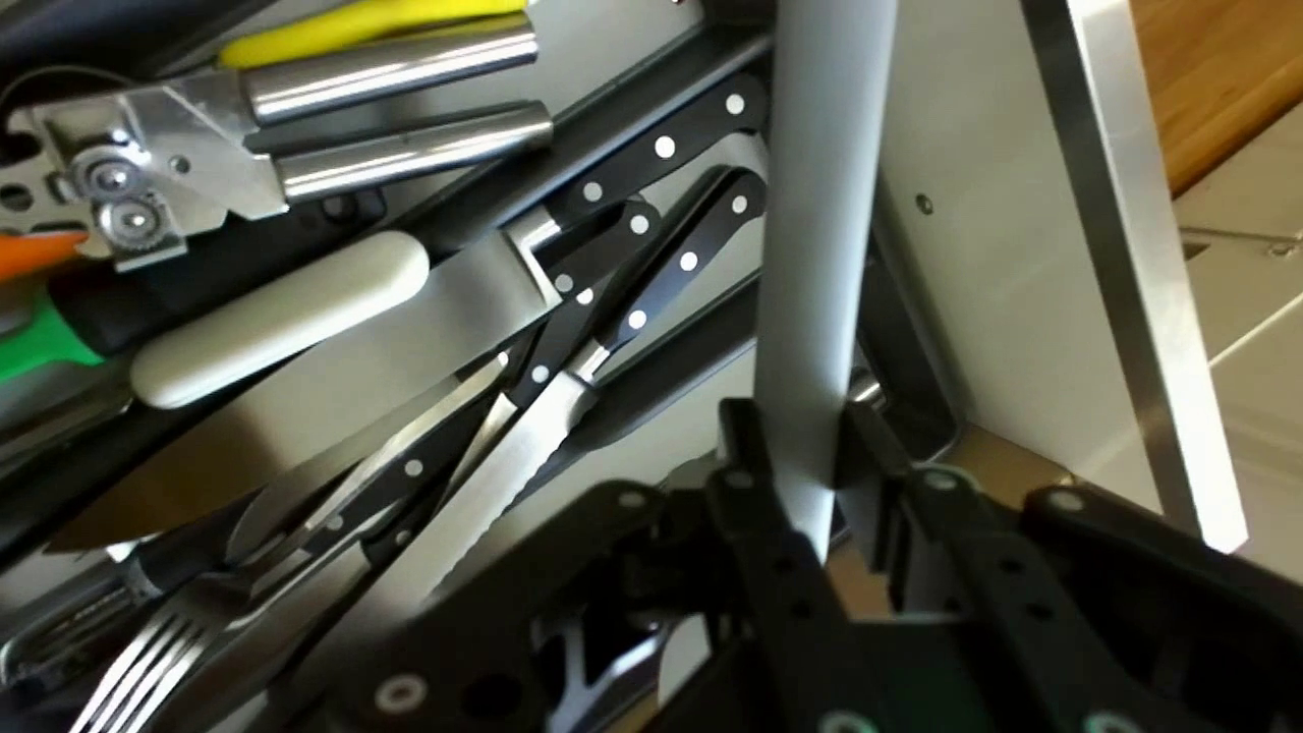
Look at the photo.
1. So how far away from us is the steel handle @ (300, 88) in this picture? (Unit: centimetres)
Roughly 24.3 cm.
